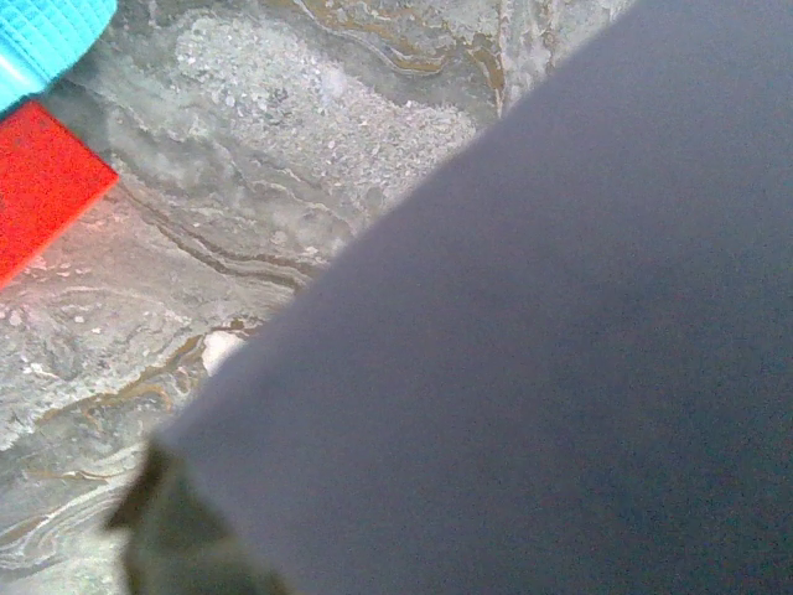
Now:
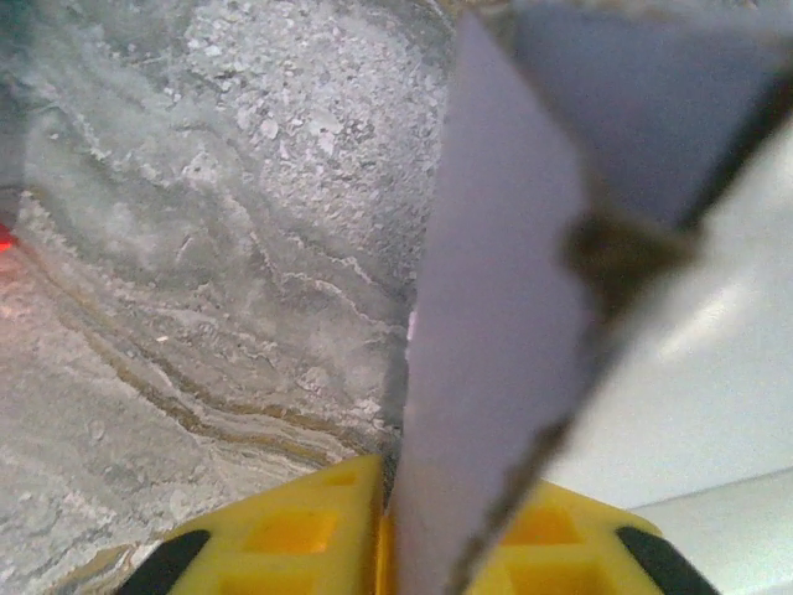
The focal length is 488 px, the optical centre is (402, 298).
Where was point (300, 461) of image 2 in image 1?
[280, 283]
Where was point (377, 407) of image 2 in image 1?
[316, 250]
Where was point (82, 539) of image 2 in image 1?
[178, 333]
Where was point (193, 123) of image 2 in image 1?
[189, 103]
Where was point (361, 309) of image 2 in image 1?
[297, 196]
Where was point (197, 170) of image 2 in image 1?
[196, 130]
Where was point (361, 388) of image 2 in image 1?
[305, 240]
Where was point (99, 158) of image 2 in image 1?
[145, 130]
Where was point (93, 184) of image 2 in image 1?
[145, 144]
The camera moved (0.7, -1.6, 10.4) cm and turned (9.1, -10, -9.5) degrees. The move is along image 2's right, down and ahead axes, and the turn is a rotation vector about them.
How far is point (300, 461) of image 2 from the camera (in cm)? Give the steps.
In image 1: (280, 283)
Lens distortion: small
With the camera's turn undone = (280, 283) rotated by (-9.1, 10, 9.5) degrees = (365, 347)
Shift in y = 347 - 461 = -114 px
Pixels from centre = 347 - 298 = 49 px
Depth = (focal length * move down - pixels from centre * move ahead) / shift = (488 * (-1.6) - 49 * 10.4) / (-114) = (-780.8 - 509.6) / (-114) = -1290.4 / (-114) = 11.3 cm
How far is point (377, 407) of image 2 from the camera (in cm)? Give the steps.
In image 1: (316, 250)
Lens distortion: small
With the camera's turn undone = (316, 250) rotated by (-9.1, 10, 9.5) degrees = (405, 321)
Shift in y = 321 - 407 = -86 px
Pixels from centre = 321 - 298 = 23 px
Depth = (focal length * move down - pixels from centre * move ahead) / shift = (488 * (-1.6) - 23 * 10.4) / (-86) = (-780.8 - 239.2) / (-86) = -1020 / (-86) = 11.9 cm
